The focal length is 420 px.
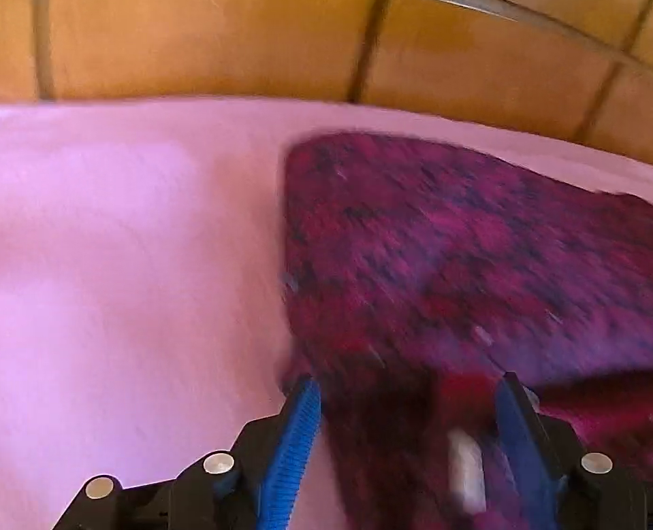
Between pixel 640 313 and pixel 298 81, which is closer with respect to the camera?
pixel 640 313

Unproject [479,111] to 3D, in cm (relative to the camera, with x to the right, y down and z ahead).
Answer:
(18.5, -19.7, 48.0)

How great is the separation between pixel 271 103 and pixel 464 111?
0.783ft

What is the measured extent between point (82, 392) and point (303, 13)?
1.237 ft

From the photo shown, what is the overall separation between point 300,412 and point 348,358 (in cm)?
5.0

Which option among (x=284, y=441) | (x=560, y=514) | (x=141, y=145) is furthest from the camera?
(x=141, y=145)

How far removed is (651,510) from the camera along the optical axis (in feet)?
0.170

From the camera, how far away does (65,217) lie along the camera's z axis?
9.60 inches

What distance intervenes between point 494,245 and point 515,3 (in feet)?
1.223

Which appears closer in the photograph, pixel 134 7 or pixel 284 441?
pixel 284 441

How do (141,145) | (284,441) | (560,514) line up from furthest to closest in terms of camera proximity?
1. (141,145)
2. (284,441)
3. (560,514)

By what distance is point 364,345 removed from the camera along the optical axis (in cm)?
15.1

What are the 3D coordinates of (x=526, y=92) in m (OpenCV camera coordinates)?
(0.247, -0.229, 0.466)

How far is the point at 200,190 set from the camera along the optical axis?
278mm

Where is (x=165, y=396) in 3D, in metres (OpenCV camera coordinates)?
(-0.074, 0.056, 0.171)

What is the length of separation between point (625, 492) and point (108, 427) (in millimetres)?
184

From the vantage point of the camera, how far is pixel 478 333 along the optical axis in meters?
0.153

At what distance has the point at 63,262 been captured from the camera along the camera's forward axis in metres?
0.217

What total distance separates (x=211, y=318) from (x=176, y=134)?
20.4cm

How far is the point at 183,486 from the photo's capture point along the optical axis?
7.1cm

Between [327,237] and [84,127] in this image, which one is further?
[84,127]

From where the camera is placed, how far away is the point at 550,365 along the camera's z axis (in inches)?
5.97

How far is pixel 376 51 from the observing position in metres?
0.408
